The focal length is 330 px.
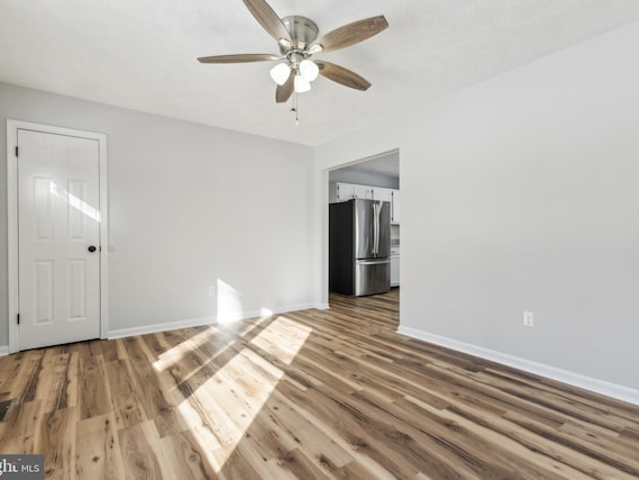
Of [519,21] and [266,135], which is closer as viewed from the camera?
[519,21]

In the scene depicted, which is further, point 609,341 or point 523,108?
point 523,108

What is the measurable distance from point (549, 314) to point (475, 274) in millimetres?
642

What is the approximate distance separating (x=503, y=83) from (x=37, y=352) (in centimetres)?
481

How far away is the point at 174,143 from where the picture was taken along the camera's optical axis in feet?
12.8

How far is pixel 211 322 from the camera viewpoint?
4.12m

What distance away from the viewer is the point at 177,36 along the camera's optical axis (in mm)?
2320

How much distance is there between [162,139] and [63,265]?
165 centimetres

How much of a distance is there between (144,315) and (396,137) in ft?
11.3

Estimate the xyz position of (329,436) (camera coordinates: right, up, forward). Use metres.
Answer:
(0.05, -1.04, 1.76)

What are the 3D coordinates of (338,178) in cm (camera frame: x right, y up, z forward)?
(39, 124, 667)

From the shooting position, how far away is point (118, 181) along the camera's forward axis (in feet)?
11.7

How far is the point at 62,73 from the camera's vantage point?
9.46 feet

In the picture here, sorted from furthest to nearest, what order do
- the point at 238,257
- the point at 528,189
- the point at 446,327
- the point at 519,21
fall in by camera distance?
the point at 238,257, the point at 446,327, the point at 528,189, the point at 519,21

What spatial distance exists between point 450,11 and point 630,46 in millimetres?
1229

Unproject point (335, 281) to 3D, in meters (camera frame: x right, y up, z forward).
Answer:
(0.31, -0.81, 6.47)

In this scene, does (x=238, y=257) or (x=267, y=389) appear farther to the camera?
(x=238, y=257)

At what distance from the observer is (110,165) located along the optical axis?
11.6 feet

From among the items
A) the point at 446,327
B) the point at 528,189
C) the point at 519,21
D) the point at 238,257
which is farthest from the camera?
the point at 238,257

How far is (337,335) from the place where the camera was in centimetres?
360

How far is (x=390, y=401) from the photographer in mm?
2130

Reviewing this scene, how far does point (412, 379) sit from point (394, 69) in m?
2.48

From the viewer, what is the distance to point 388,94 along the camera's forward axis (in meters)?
3.24
